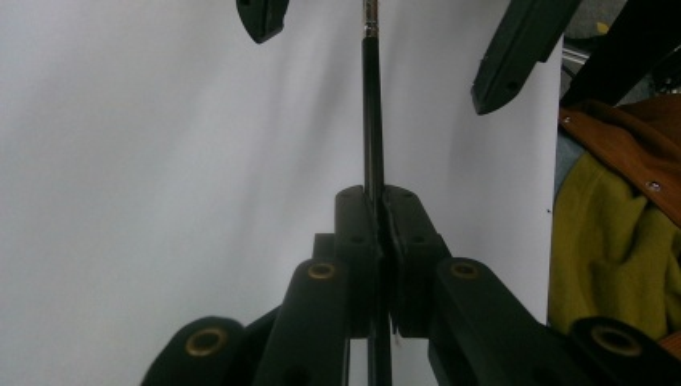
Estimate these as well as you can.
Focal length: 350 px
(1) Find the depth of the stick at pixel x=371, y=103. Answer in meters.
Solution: ~0.099 m
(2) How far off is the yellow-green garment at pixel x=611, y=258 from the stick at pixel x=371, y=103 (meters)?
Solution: ~0.225 m
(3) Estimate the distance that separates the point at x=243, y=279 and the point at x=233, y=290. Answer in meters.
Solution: ~0.006 m
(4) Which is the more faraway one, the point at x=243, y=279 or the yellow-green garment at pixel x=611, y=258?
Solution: the yellow-green garment at pixel x=611, y=258
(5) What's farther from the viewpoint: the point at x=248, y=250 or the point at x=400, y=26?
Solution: the point at x=400, y=26
